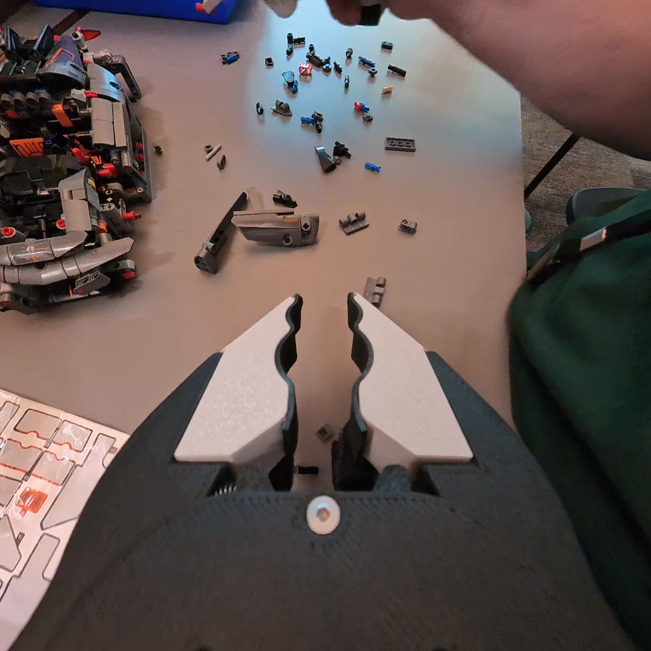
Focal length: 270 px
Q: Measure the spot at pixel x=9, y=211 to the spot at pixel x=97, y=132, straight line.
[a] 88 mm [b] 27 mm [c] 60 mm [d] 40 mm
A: a
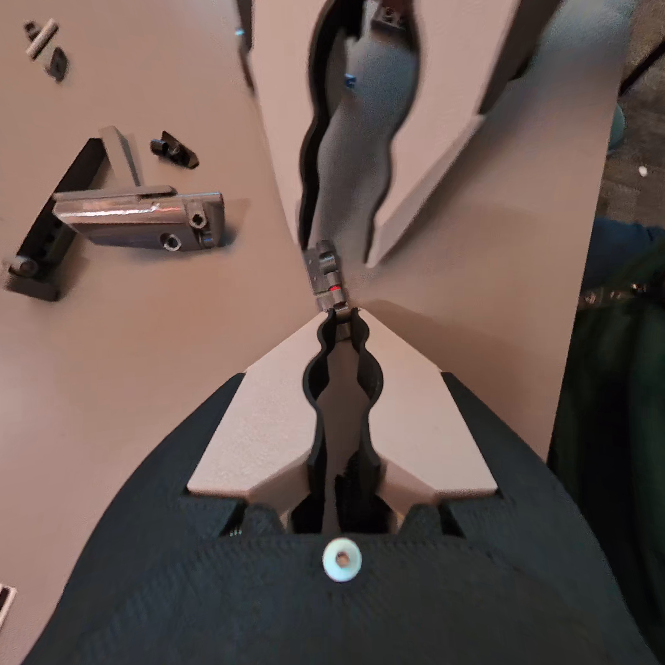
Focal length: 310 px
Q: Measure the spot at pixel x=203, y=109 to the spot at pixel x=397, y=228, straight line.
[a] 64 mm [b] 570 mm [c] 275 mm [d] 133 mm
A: d
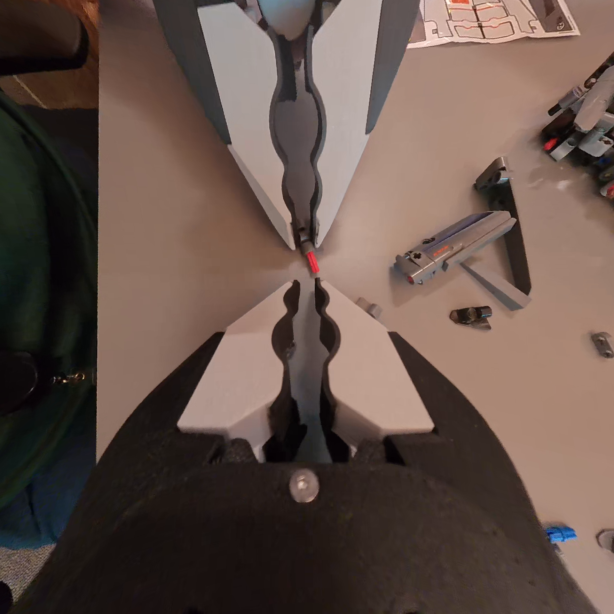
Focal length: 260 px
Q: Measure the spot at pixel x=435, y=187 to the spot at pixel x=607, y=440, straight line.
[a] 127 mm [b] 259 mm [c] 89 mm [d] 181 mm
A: d
